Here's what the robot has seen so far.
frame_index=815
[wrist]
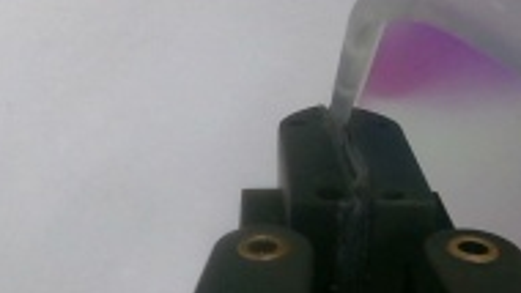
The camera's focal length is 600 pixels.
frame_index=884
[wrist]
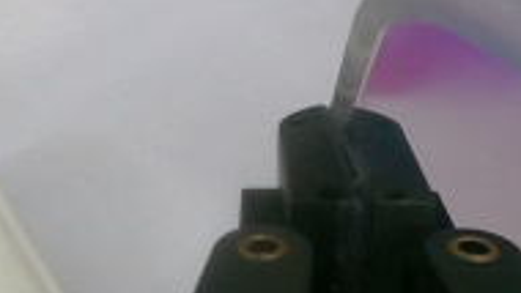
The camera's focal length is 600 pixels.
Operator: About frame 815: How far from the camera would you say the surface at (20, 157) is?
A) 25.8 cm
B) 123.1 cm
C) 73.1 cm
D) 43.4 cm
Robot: A
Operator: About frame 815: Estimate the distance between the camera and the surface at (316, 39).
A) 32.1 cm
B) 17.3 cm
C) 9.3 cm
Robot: A
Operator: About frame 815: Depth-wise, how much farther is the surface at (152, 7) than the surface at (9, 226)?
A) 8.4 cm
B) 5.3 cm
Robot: A
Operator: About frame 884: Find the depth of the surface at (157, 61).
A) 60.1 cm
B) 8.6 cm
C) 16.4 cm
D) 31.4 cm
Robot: D
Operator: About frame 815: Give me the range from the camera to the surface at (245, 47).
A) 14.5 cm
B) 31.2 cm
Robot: B
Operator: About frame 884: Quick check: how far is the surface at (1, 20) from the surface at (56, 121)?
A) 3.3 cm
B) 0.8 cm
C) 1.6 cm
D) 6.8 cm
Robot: D
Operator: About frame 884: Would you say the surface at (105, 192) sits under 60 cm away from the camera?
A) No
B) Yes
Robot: B
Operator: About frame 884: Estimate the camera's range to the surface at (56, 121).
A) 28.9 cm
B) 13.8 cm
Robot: A
